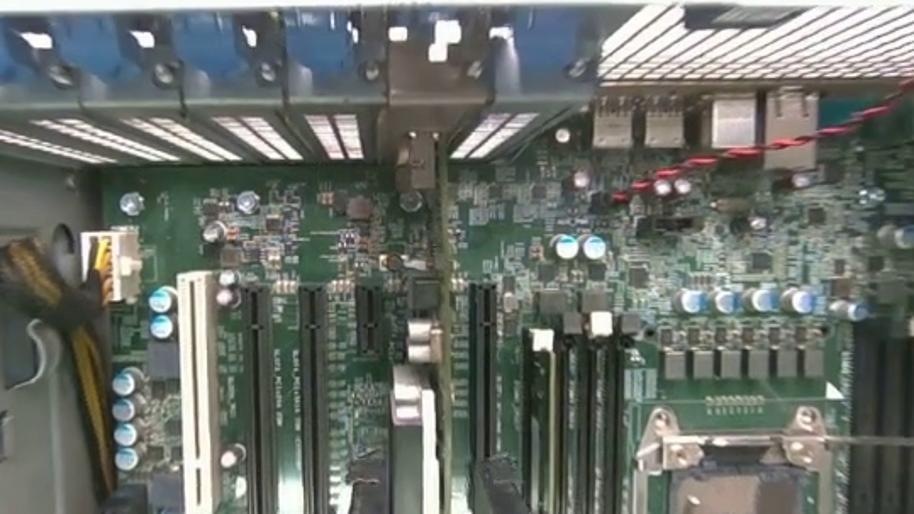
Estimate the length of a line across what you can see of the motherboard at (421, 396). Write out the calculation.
True span ~ 27.5 cm
Opposite edges: (113, 435), (850, 343)
Apparent span = sqrt((850 - 113)**2 + (435 - 343)**2) = 743 px
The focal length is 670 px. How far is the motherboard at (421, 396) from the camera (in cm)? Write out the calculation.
Distance = focal length * true span / apparent span = 670 * 27.5 / 743 = 24.8 cm
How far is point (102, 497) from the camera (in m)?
0.24
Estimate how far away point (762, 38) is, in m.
0.16
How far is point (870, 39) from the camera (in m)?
0.17
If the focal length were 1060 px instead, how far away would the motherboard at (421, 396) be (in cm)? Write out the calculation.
Distance = focal length * true span / apparent span = 1060 * 27.5 / 743 = 39.2 cm
